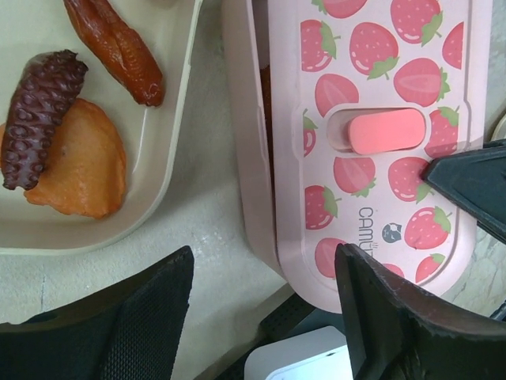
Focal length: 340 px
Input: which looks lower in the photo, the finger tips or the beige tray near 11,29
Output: The finger tips are lower in the photo.
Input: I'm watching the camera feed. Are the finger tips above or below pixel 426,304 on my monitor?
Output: In the 2D image, the finger tips are above pixel 426,304.
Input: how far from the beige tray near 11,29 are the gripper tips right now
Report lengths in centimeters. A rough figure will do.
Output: Close to 14 centimeters.
